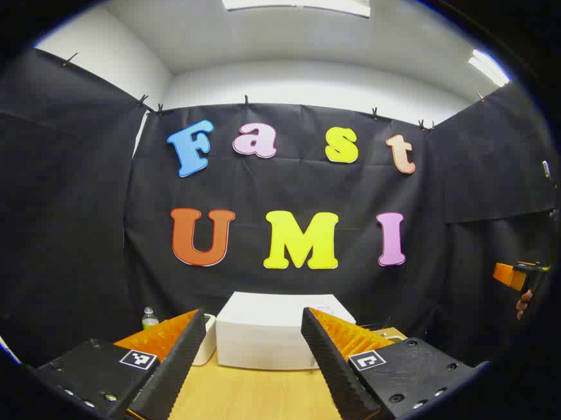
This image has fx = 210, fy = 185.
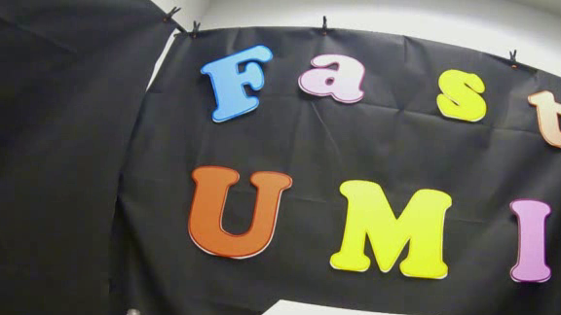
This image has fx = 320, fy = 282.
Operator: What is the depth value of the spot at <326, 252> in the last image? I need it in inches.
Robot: 32.4
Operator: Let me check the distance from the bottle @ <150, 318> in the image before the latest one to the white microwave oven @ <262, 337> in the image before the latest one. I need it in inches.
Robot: 14.9
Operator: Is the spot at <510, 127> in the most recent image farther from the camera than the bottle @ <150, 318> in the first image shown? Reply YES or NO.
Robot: YES
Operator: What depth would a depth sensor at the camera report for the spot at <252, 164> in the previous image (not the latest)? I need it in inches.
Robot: 38.6
